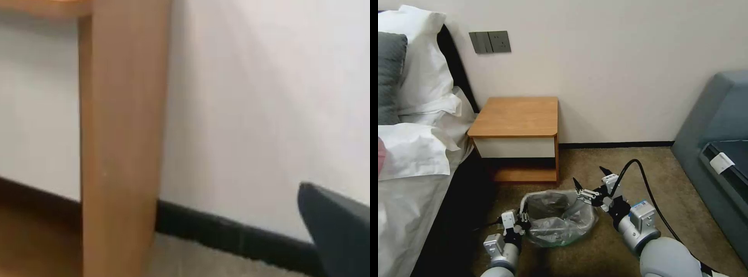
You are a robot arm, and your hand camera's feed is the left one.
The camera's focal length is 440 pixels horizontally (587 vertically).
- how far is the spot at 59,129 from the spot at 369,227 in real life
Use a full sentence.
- The actual distance between the spot at 369,227 and the spot at 59,129 is close to 335 mm.
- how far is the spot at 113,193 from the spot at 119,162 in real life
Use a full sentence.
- The actual distance between the spot at 119,162 and the spot at 113,193 is close to 28 mm.
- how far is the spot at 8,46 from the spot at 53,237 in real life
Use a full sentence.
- The actual distance between the spot at 53,237 and the spot at 8,46 is close to 367 mm.
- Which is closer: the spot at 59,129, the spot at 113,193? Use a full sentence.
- Of the spot at 59,129 and the spot at 113,193, the camera is closer to the spot at 59,129.
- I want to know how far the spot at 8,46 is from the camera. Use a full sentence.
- The camera sees the spot at 8,46 at a depth of 377 mm.
